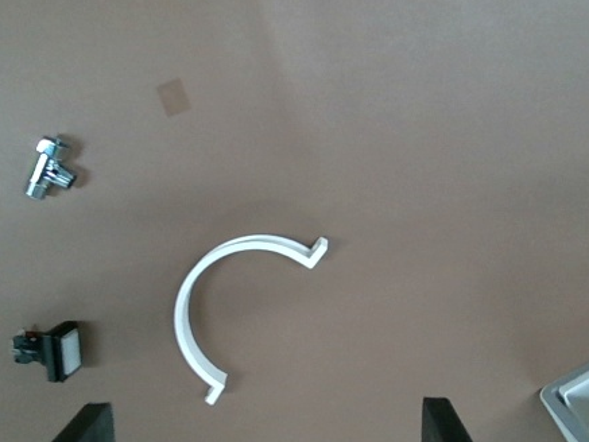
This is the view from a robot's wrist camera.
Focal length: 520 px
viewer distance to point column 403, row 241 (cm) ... 50.1
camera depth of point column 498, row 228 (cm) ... 49.7
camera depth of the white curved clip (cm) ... 49.6
